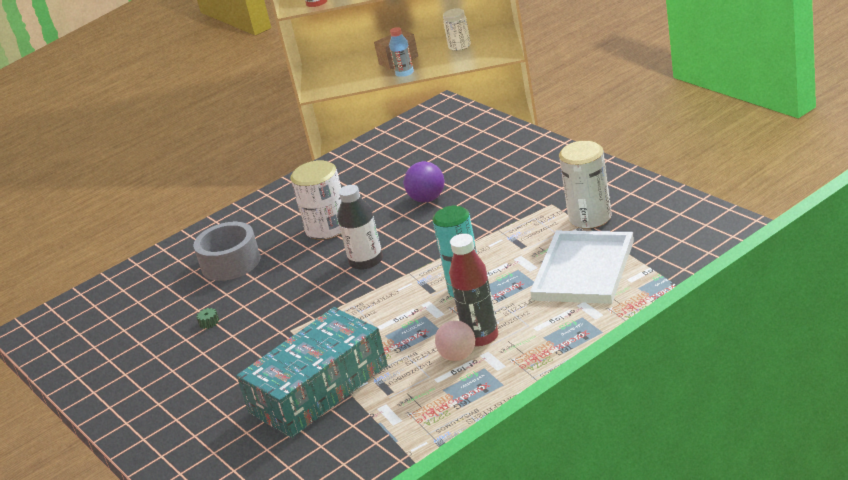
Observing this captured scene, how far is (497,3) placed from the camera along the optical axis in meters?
3.868

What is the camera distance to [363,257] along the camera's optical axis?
2090 millimetres

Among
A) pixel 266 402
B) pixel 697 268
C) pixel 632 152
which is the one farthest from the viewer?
pixel 632 152

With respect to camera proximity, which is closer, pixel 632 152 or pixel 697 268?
pixel 697 268

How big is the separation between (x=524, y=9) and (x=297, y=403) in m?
3.036

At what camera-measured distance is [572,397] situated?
1.508 m

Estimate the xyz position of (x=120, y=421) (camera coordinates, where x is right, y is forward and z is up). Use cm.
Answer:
(-42.1, 189.2, -25.2)

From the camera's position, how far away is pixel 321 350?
1.829 meters

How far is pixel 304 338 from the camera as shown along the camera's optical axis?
1860 mm

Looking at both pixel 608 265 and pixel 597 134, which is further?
pixel 597 134

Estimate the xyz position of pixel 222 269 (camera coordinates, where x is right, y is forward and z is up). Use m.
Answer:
(-0.316, 2.138, -0.046)

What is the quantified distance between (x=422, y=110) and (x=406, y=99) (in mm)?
1505

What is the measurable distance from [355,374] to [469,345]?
0.522 ft

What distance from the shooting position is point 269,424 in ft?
5.973

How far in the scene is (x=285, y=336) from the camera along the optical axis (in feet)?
6.529

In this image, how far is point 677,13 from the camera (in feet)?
12.610

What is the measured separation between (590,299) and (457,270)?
0.702 ft

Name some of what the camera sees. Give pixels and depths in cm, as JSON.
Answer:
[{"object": "bottle", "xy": [472, 290], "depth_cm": 183.3}, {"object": "tray", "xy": [583, 267], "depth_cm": 199.1}]
